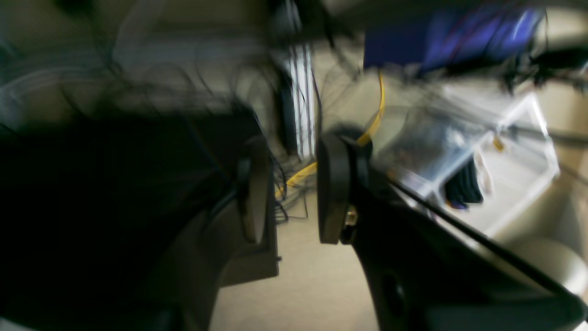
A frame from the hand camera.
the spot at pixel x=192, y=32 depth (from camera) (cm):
37
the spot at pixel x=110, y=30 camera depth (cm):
34
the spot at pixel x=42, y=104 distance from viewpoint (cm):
35
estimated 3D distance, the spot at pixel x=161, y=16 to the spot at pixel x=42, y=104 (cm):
22
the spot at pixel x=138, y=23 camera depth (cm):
35
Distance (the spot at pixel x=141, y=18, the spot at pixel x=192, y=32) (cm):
7
